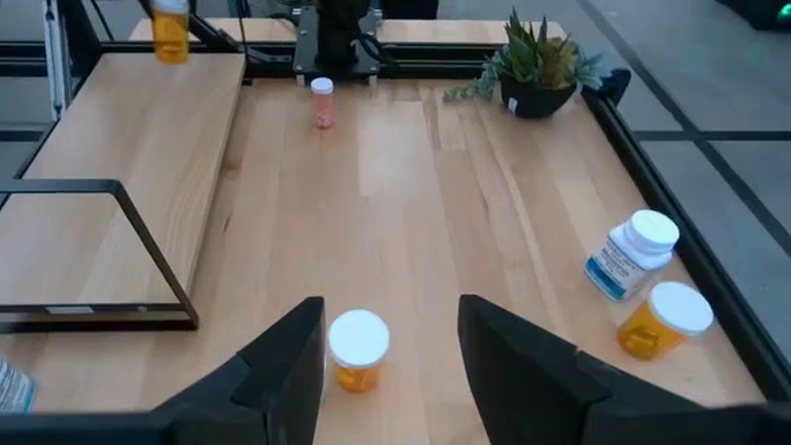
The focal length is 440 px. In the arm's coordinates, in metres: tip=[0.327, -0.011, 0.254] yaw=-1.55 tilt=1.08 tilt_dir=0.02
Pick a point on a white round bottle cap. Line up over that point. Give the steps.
White round bottle cap: at (360, 330)
Spot straight below the gripper: below the image
Gap right in the image ≈ -0.006 m
Gap up in the image ≈ 0.107 m
Image right, in the arm's axes = (cos(yaw), sin(yaw)) = (cos(-1.55), sin(-1.55)) = (0.021, -1.000)
Image up, in the arm's axes = (-sin(yaw), cos(yaw)) = (1.000, 0.021)
Move = gap right * image right + gap up * image up = -0.006 * (0.021, -1.000) + 0.107 * (1.000, 0.021) = (0.107, 0.008) m
Goal = tip + move = (0.327, -0.011) + (0.107, 0.008) = (0.434, -0.003) m
Distance to move = sqrt(0.107^2 + 0.008^2) = 0.107 m
Already lined up (within 0.02 m)? 0.107 >= 0.02, so no
